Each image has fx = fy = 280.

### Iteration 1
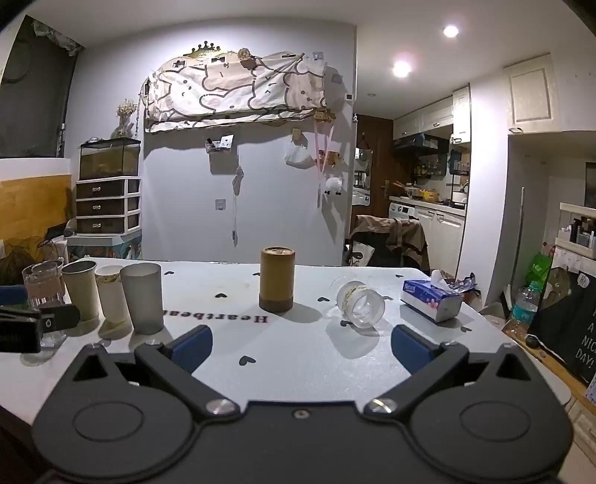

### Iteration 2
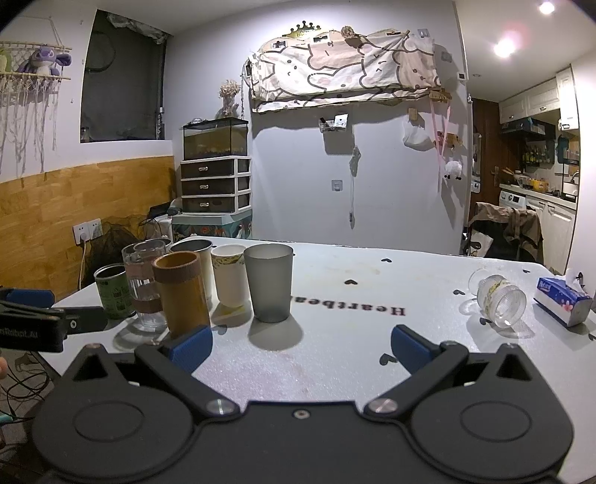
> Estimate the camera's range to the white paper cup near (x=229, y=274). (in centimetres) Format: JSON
{"estimate_cm": 43}
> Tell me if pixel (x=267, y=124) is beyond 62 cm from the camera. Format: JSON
{"estimate": true}
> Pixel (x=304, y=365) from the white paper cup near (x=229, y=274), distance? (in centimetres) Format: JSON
{"estimate_cm": 19}
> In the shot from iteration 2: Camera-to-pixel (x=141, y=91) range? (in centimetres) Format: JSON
{"estimate_cm": 122}
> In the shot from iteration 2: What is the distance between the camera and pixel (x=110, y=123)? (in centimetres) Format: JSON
{"estimate_cm": 105}
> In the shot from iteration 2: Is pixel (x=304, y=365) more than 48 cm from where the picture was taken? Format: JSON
{"estimate": false}
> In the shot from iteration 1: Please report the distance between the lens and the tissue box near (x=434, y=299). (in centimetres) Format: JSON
{"estimate_cm": 50}
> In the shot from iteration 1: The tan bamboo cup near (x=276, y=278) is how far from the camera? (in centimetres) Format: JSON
{"estimate_cm": 52}
